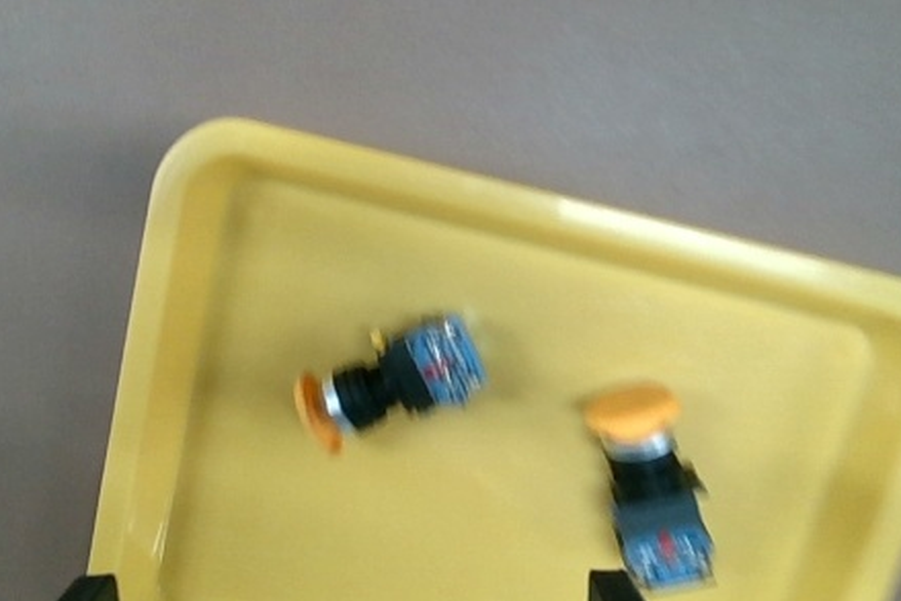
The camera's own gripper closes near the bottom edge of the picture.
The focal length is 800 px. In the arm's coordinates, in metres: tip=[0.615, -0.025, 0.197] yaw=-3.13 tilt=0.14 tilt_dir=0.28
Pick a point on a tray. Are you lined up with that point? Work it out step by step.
Tray: pixel (218, 212)
Going straight down, the gripper lands at: (431, 380)
Error right in the picture ~ -0.095 m
Error up in the picture ~ 0.069 m
Picture right, in the arm's axes = (cos(yaw), sin(yaw)) = (cos(-3.13), sin(-3.13)) = (-1.000, -0.012)
Picture up, in the arm's axes = (-sin(yaw), cos(yaw)) = (0.012, -1.000)
Move = error right * picture right + error up * picture up = -0.095 * (-1.000, -0.012) + 0.069 * (0.012, -1.000) = (0.096, -0.068) m
Goal = tip + move = (0.615, -0.025) + (0.096, -0.068) = (0.711, -0.093) m
Distance to move = sqrt(0.096**2 + (-0.068)**2) = 0.118 m
Lined up (within 0.02 m)? 0.118 >= 0.02, so no
